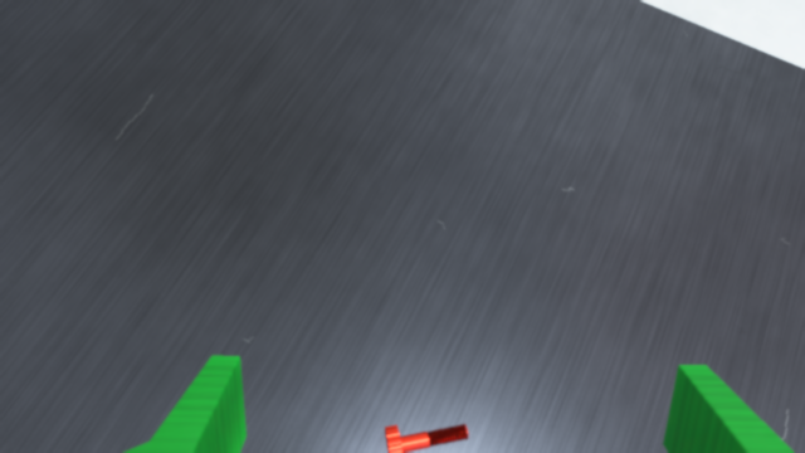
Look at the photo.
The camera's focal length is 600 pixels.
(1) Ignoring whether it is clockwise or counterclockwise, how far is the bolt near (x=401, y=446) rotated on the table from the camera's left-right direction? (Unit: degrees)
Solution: about 11°
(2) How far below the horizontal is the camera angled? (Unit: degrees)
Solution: about 66°
